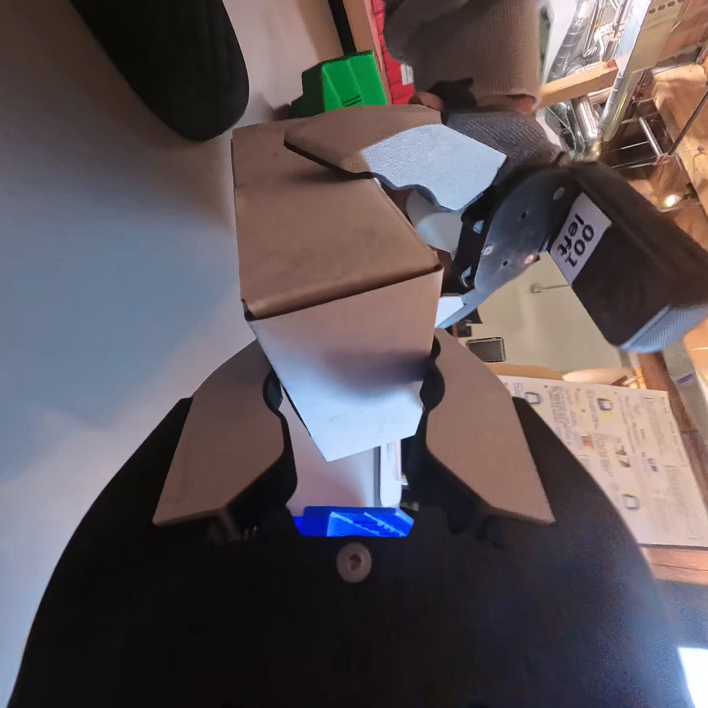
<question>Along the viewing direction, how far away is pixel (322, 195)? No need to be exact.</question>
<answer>0.10 metres</answer>
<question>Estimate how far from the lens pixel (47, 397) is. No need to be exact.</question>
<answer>0.12 metres</answer>
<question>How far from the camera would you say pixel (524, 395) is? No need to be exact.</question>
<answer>0.59 metres</answer>
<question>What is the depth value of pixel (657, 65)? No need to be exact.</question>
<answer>3.17 metres</answer>
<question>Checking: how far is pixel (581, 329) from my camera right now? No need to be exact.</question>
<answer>4.39 metres</answer>
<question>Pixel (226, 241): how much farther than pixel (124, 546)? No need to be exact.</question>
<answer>0.18 metres</answer>
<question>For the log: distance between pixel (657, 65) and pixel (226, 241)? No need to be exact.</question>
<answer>5.36 metres</answer>
